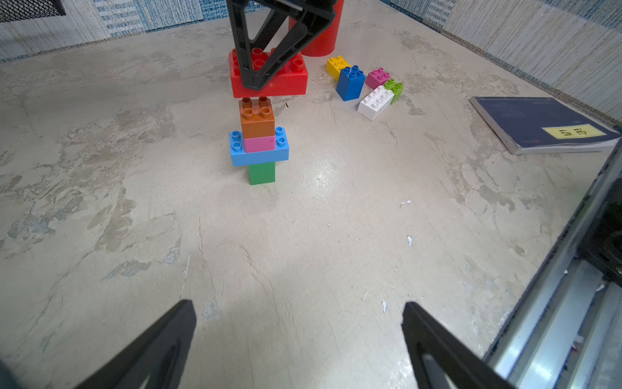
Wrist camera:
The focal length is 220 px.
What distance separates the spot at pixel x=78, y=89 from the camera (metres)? Depth: 0.345 metres.
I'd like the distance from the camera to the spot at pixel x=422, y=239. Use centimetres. It's about 25.5 centimetres away.
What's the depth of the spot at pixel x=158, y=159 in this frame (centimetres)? Roughly 28.3 centimetres.
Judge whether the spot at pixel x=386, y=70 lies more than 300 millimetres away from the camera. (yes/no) Yes
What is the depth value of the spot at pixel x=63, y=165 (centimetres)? Approximately 26.9 centimetres.
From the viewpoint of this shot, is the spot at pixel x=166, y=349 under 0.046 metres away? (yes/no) No
